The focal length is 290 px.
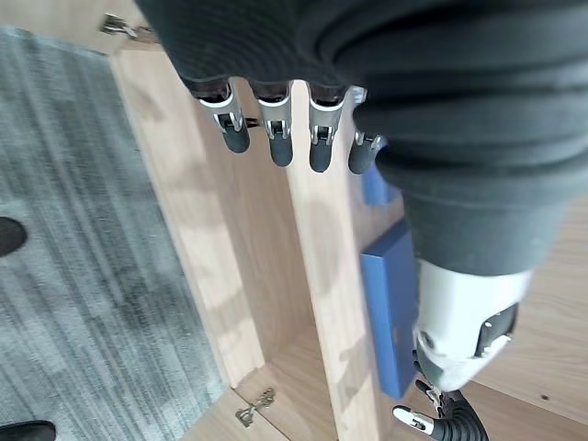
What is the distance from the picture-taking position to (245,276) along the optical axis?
0.725 meters

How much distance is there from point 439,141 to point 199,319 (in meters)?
0.760

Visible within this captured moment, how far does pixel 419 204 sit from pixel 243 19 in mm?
55

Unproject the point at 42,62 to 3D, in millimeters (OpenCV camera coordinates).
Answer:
(-416, -280, 463)

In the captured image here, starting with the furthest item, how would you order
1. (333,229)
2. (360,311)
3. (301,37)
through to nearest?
(360,311) > (333,229) > (301,37)

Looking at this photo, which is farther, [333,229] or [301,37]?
[333,229]

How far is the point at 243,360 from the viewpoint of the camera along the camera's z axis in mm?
757

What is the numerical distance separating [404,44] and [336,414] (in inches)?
19.92

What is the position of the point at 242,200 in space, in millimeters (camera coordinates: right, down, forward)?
(-139, -84, 686)

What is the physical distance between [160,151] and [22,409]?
1.726 feet

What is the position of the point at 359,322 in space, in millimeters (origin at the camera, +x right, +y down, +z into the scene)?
(90, 132, 441)

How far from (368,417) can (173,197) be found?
1.806 ft

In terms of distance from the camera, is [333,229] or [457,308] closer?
[457,308]

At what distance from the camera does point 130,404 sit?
642 millimetres

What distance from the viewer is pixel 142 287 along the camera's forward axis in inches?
24.57

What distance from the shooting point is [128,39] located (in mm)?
468

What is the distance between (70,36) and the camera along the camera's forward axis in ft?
1.525

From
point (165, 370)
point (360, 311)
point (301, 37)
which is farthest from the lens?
point (165, 370)

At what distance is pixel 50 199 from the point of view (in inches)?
19.64

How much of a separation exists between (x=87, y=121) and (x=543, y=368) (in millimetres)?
962

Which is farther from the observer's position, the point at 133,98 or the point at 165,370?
the point at 165,370

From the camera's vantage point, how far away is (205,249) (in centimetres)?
64.1

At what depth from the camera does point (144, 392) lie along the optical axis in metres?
0.658
